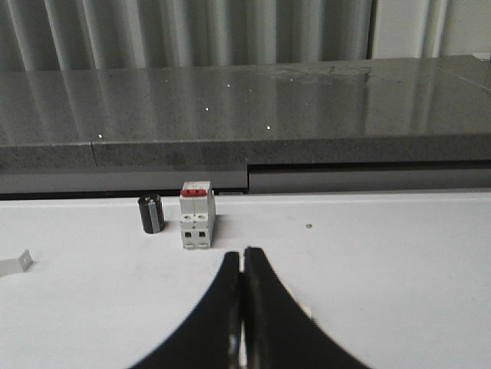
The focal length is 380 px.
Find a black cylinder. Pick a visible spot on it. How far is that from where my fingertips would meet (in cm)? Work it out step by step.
Where the fingertips would meet: at (252, 279), depth ≈ 11.7 cm
Black cylinder: at (150, 205), depth ≈ 49.6 cm
Forward = object depth - fingertip depth = 49.6 - 11.7 = 37.9 cm
Right of the fingertips ≈ -12.4 cm
Down from the fingertips ≈ 0.7 cm
Distance = sqrt(forward^2 + right^2 + down^2) = sqrt(37.9^2 + (-12.4)^2 + 0.7^2) = 39.9 cm
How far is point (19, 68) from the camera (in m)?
1.148
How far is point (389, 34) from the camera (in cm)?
105.3
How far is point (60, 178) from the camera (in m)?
0.607
